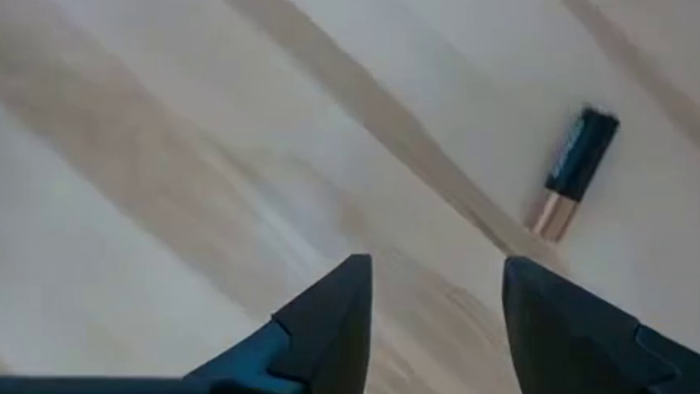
front-most of the dark battery at pixel (576, 174), the point at (187, 174) ... dark battery at pixel (576, 174)
front-most of the point at (589, 113), the point at (272, 245) ... point at (589, 113)
front-most of the point at (557, 324), the point at (673, 258) ... point at (557, 324)
the point at (327, 12) z-depth (m) ... 0.198
distance the dark battery at pixel (576, 174) to the point at (304, 111) (m) ... 0.104
the point at (304, 111) distance from lens (m) ... 0.203
